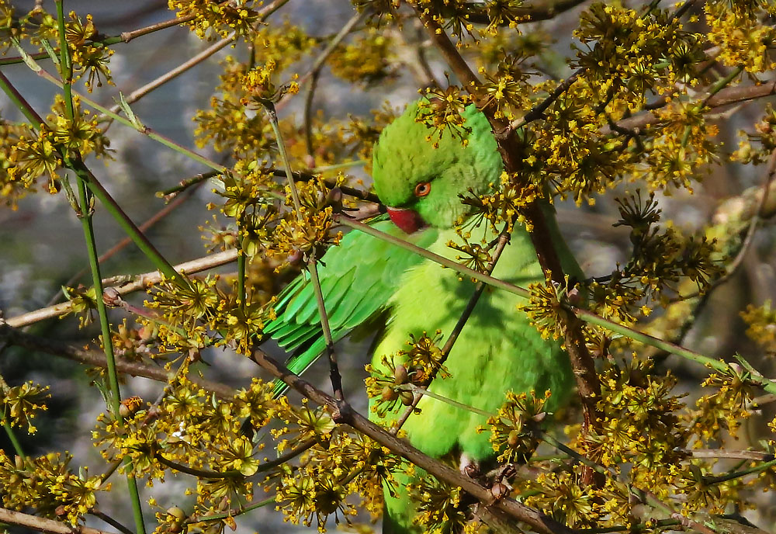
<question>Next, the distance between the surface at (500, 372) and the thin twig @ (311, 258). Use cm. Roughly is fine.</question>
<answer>Around 22 cm, point to point.</answer>
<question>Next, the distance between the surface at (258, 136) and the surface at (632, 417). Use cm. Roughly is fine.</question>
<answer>Around 26 cm, point to point.</answer>
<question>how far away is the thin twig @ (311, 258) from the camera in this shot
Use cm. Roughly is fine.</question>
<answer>49 cm, roughly.</answer>
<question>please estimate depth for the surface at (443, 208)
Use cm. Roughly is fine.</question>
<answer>71 cm from the camera.</answer>
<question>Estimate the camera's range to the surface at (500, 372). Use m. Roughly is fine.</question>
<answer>Roughly 0.68 m.</answer>
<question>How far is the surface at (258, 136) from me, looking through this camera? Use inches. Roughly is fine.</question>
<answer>Roughly 26 in from the viewpoint.</answer>
